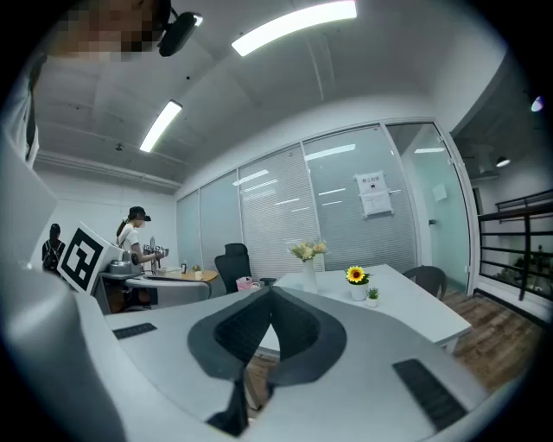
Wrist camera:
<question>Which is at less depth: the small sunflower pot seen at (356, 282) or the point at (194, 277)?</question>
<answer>the small sunflower pot seen at (356, 282)</answer>
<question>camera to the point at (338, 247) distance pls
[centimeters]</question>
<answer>about 139.3 centimeters</answer>
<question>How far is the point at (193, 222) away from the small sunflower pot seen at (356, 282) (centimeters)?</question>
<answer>about 285.5 centimeters</answer>
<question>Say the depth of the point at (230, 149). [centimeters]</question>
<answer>about 222.5 centimeters</answer>
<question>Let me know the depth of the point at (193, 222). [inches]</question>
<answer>about 97.4 inches</answer>
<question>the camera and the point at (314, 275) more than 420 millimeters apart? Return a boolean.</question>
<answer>true</answer>
